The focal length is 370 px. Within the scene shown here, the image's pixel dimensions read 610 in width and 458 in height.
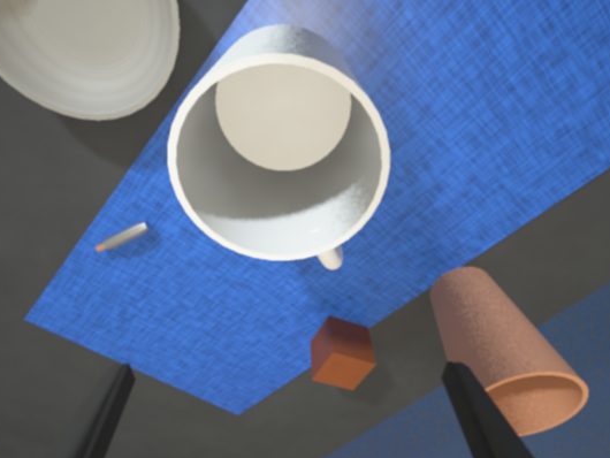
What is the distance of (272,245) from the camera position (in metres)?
0.178

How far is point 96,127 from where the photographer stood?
0.771ft

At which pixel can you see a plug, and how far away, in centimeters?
[124, 236], 26.9 centimeters

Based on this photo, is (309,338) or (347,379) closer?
(347,379)

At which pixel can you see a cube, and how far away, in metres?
(341, 353), 0.304 metres

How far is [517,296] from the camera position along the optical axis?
33.1cm

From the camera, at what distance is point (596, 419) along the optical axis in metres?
1.607

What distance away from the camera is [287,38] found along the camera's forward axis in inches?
6.23

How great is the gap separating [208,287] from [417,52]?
233 mm

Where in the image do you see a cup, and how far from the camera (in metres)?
(504, 351), 0.230 metres

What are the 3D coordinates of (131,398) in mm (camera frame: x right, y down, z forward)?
(-196, 192, 404)

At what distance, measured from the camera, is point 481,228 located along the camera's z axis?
0.942 ft

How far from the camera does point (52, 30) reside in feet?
0.660

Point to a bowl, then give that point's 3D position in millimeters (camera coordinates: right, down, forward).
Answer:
(70,30), at (-129, -109, 202)

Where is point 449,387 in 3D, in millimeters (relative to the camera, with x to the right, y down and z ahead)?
(39, 43, 100)

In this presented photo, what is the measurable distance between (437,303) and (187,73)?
249 millimetres

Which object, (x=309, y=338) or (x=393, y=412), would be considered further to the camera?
(x=393, y=412)

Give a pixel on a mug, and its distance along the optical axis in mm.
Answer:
[280, 149], 242 mm

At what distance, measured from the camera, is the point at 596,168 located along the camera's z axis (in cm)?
26.2

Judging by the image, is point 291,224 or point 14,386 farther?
point 14,386

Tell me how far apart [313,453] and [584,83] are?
0.494 m

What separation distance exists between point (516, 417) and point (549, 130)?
0.649 feet
